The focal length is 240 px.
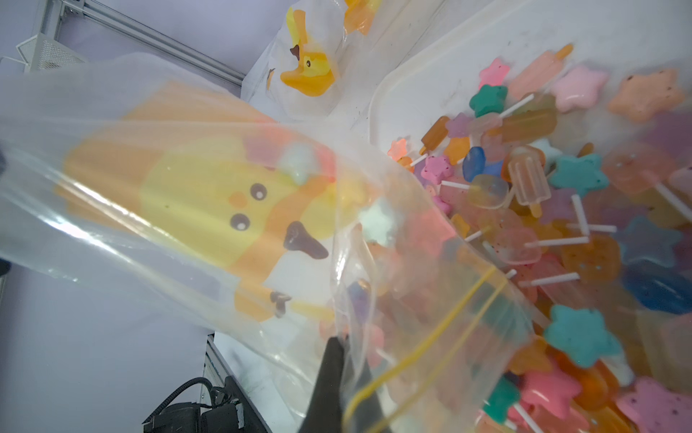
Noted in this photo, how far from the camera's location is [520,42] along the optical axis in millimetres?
171

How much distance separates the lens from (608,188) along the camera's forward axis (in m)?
0.12

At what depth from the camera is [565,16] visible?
0.501 feet

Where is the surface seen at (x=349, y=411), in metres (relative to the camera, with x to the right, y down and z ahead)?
(0.002, 0.047, 0.061)

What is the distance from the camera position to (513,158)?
14.7 centimetres

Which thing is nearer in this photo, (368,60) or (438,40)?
(438,40)

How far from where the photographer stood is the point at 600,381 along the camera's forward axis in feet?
0.32

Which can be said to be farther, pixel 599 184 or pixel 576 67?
pixel 576 67

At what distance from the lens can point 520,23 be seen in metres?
0.17

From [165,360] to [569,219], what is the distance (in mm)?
824

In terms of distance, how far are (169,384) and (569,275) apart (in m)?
0.84

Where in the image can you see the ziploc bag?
(187, 188)

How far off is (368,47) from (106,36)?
0.68 meters

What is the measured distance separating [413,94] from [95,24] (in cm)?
77.4

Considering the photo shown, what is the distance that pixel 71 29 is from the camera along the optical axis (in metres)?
0.54

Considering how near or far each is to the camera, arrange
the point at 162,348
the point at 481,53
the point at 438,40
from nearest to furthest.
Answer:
1. the point at 481,53
2. the point at 438,40
3. the point at 162,348

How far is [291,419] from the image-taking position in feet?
1.10

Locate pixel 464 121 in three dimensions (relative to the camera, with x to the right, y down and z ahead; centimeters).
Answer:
(9.5, -6.5, 18.8)
